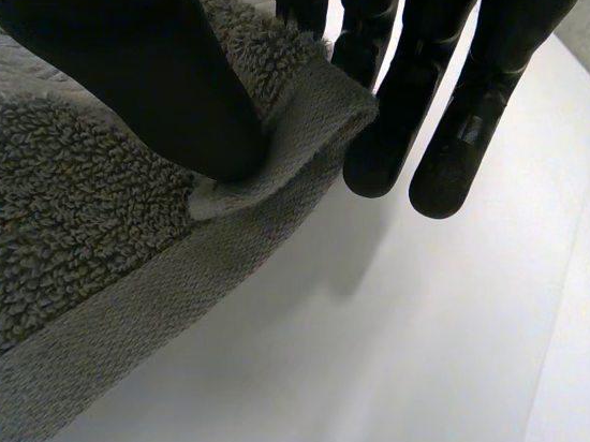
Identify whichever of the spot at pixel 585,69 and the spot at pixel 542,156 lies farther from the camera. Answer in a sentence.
Comparing the spot at pixel 585,69 with the spot at pixel 542,156, the object at greater depth is the spot at pixel 585,69.
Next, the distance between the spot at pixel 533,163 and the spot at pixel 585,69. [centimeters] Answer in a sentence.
A string stretched from the spot at pixel 533,163 to the spot at pixel 585,69 would measure 23.4 centimetres.
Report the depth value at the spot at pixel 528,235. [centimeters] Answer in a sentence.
The estimated depth of the spot at pixel 528,235 from the camera is 31.9 centimetres.
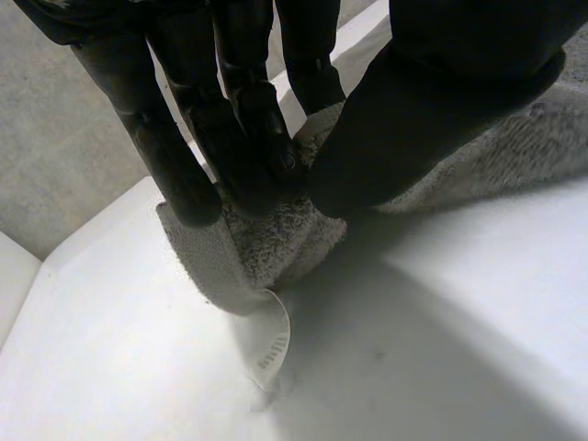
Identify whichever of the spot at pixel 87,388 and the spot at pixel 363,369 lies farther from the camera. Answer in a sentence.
Comparing the spot at pixel 87,388 with the spot at pixel 363,369, the object at greater depth is the spot at pixel 87,388.
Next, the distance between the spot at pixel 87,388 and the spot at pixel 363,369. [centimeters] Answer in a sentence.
A string stretched from the spot at pixel 87,388 to the spot at pixel 363,369 would measure 20.6 centimetres.
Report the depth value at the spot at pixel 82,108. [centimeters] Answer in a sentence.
The estimated depth of the spot at pixel 82,108 from the camera is 57.3 centimetres.
